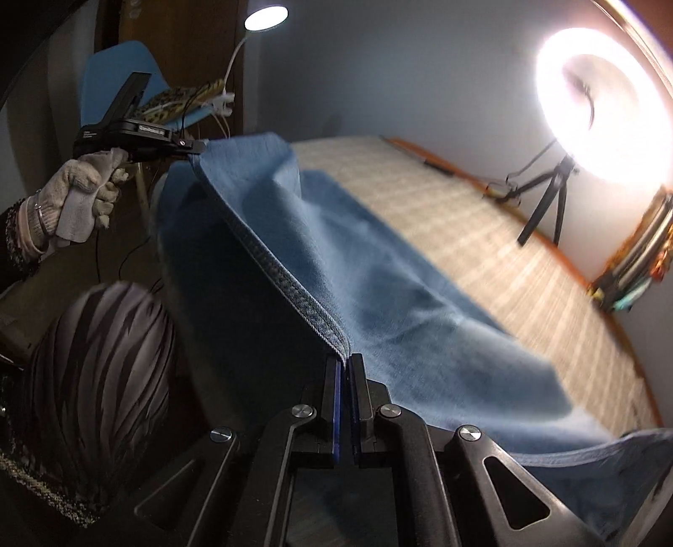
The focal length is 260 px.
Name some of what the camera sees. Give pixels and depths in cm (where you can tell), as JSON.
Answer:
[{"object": "pants", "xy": [421, 303], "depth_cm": 23.0}, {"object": "hem", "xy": [274, 269], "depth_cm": 13.0}, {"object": "blue chair", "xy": [103, 78]}]

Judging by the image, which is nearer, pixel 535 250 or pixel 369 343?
pixel 369 343

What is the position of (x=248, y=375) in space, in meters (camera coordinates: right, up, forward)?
(-0.065, -0.065, 0.172)

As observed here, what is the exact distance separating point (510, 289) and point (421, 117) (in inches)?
21.92

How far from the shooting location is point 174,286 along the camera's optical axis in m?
0.21

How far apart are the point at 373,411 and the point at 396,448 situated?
1.7cm

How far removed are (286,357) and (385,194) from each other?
330mm

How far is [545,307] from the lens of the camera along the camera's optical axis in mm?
298

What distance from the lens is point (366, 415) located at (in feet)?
0.24

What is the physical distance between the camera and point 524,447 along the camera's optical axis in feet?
0.48

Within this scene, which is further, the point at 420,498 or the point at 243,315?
the point at 243,315

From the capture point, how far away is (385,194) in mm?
409

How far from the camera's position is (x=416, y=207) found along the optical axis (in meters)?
0.40

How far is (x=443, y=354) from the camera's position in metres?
0.20

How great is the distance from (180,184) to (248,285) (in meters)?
0.17

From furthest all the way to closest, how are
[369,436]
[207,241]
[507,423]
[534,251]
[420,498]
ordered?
[534,251]
[207,241]
[507,423]
[369,436]
[420,498]

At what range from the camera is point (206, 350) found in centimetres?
18.2

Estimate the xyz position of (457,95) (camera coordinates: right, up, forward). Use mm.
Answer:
(304, 481, 476)
